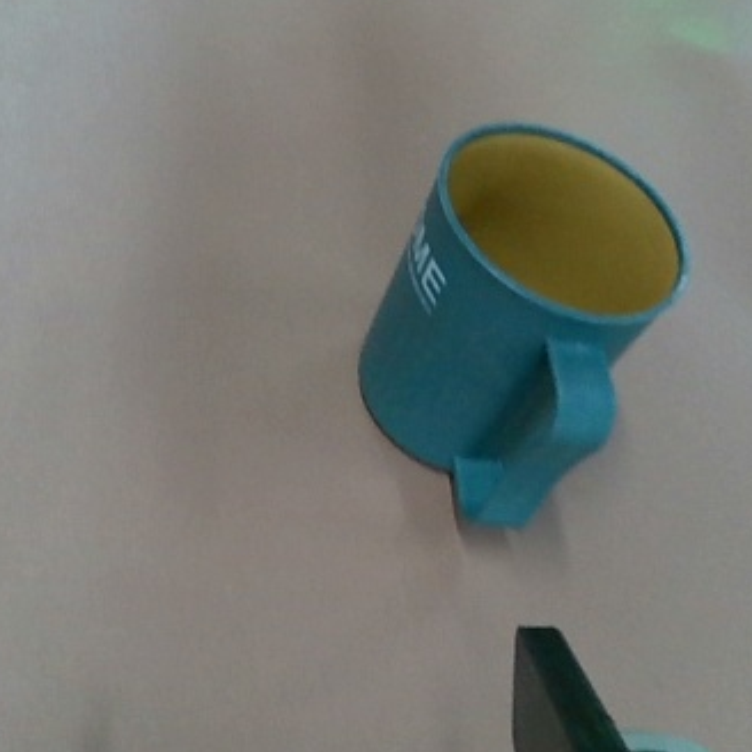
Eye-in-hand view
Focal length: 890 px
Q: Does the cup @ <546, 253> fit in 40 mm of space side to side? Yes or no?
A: no
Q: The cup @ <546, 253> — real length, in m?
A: 0.117 m
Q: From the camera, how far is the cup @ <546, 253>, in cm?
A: 30.4 cm
